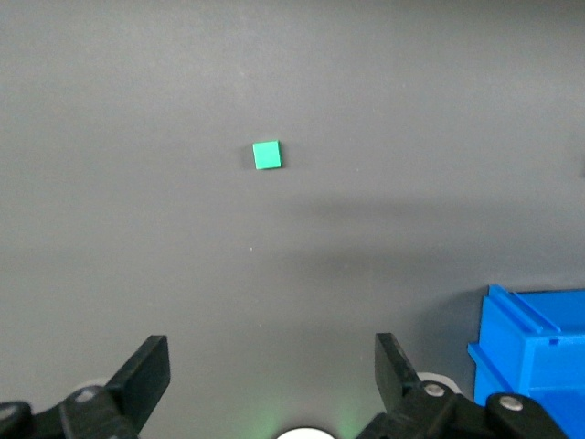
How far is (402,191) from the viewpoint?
55.4cm

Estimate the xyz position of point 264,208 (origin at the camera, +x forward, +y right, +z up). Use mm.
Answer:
(563, -49, 24)

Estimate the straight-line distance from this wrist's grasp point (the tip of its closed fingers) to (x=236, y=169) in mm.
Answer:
417

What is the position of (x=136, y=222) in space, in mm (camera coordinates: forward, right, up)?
(572, -257, 1)

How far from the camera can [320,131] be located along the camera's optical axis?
529 millimetres

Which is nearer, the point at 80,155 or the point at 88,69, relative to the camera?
the point at 88,69

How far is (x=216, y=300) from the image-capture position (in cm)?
61.1

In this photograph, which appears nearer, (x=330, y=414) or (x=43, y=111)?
(x=43, y=111)

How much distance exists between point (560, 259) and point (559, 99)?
0.258 m

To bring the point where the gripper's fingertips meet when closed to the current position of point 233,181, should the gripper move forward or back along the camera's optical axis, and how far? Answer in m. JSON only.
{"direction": "forward", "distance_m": 0.388}

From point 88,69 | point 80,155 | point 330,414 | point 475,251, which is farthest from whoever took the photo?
point 330,414

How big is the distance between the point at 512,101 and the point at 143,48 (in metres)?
0.537

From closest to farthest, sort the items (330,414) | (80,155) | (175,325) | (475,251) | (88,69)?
1. (88,69)
2. (80,155)
3. (475,251)
4. (175,325)
5. (330,414)

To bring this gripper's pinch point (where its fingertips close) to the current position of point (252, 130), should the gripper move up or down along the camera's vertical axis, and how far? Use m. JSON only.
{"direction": "up", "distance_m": 0.201}

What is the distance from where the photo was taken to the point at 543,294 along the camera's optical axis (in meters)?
0.594

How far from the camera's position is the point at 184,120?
20.71 inches

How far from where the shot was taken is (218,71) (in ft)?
1.661

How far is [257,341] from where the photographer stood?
634 mm

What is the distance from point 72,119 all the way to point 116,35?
140 mm

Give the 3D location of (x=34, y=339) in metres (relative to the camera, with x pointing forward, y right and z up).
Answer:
(0.637, -0.474, -0.211)

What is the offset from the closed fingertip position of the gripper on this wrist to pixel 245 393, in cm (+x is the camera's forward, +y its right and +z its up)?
(50.3, -8.4, -26.0)

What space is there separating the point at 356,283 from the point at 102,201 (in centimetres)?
43.5

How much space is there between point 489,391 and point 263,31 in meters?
0.676

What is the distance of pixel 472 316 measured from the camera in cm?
61.7

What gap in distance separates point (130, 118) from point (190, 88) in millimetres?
103

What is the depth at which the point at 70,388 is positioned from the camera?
0.667 metres

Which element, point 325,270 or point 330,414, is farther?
point 330,414
